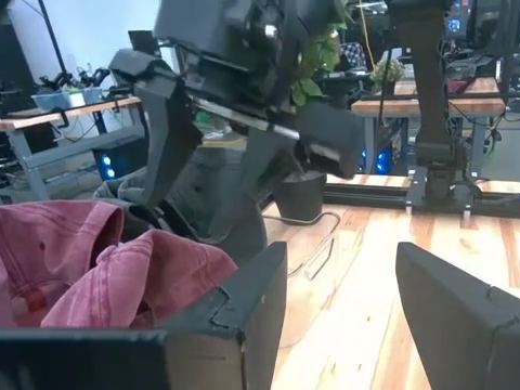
Is the fingertip distance to the pink-maroon cloth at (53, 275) shorter than 200 mm? Write 1 for yes and 0 for no.
Answer:
0
